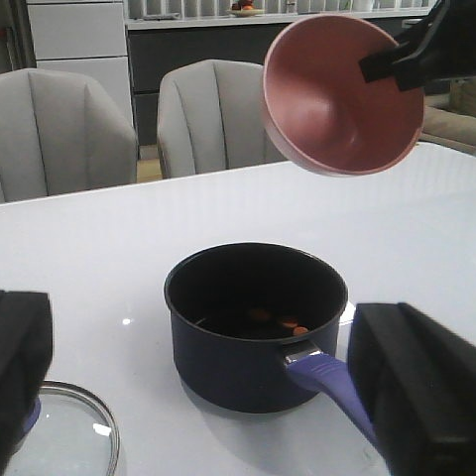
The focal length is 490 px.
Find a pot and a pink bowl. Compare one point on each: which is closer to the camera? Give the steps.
Pot: pixel (257, 307), depth ≈ 54.2 cm
Pink bowl: pixel (334, 123), depth ≈ 41.6 cm
Depths: 41.6 < 54.2
Closer: pink bowl
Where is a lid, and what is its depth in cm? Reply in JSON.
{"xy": [74, 436], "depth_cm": 40.9}
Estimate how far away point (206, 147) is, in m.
1.435
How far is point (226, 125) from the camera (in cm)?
146.3
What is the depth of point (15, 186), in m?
1.312
